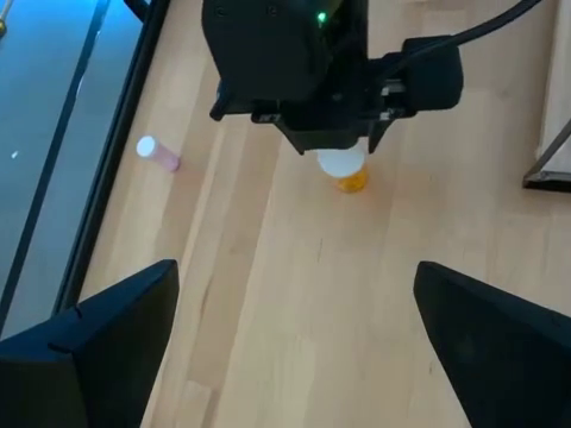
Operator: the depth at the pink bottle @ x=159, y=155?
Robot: 474 mm
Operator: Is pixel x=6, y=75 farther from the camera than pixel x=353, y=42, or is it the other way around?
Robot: Pixel x=6, y=75
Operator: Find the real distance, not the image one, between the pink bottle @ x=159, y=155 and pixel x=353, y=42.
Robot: 302 mm
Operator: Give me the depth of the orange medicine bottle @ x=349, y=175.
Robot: 381 mm
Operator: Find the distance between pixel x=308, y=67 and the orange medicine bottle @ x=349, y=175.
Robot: 193 mm
